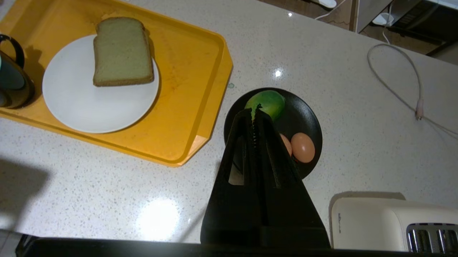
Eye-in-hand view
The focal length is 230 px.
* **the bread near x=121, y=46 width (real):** 10.2 cm
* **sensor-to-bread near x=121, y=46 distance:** 44.3 cm
